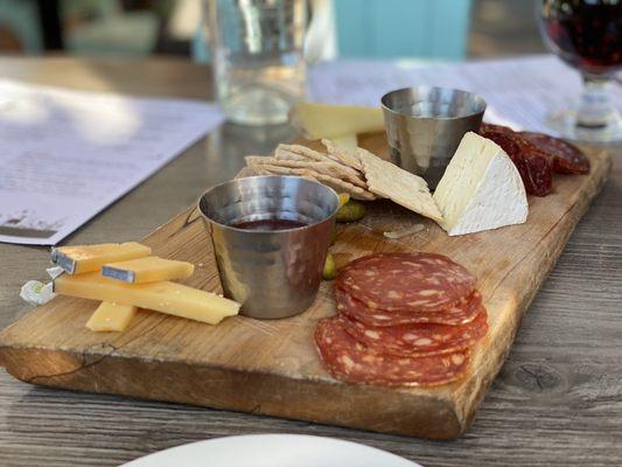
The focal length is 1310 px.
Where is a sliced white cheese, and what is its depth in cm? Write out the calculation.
Location: (480, 189)
Opposite edges: (480, 230), (481, 137)
Size in pixels = √((481 - 480)² + (230 - 137)²) = 93 px
Actual size ≈ 4.7 cm
Distance from the camera = focal length × actual size / size in pixels = 1310 × 4.7 / 93 = 66.2 cm
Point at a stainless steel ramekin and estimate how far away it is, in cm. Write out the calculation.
Location: (270, 253)
Opposite edges: (264, 176), (277, 318)
Size in pixels = √((277 - 264)² + (318 - 176)²) = 143 px
Actual size ≈ 6.2 cm
Distance from the camera = focal length × actual size / size in pixels = 1310 × 6.2 / 143 = 56.8 cm
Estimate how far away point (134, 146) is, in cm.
89.1
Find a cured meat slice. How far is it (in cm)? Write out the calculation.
Location: (382, 364)
Opposite edges: (316, 346), (462, 375)
Size in pixels = √((462 - 316)² + (375 - 346)²) = 149 px
Actual size ≈ 6.0 cm
Distance from the camera = focal length × actual size / size in pixels = 1310 × 6.0 / 149 = 52.8 cm
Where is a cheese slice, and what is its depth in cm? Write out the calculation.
Location: (149, 295)
Opposite edges: (54, 281), (238, 309)
Size in pixels = √((238 - 54)² + (309 - 281)²) = 186 px
Actual size ≈ 8.1 cm
Distance from the camera = focal length × actual size / size in pixels = 1310 × 8.1 / 186 = 57.0 cm
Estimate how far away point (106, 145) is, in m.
0.894
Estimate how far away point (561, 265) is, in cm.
66.9
